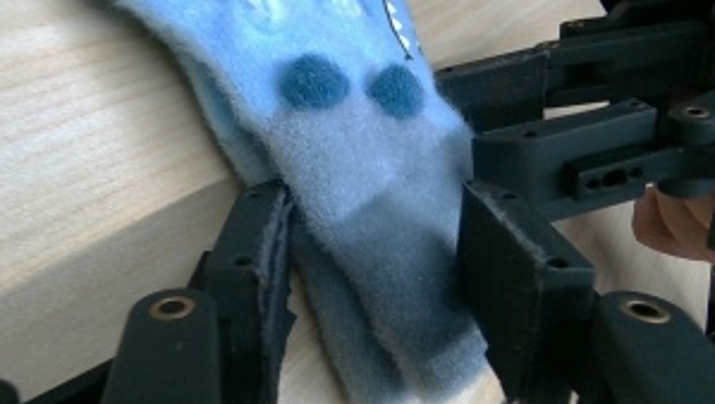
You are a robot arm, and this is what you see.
The spot at pixel column 584, row 369 is less than 40 millimeters from camera, true? (yes/no) -> no
Please give distance of the spot at pixel column 367, row 158 from the grey-blue cuff @ column 386, row 252. Roughly is fine. -> roughly 20 millimeters
Tell me the distance from the viewpoint to the grey-blue cuff @ column 386, row 252. Roughly is fine. -> roughly 108 millimeters
Along the viewing direction, how far away is the spot at pixel column 553, row 168? Roughly is fine. -> roughly 105 millimeters
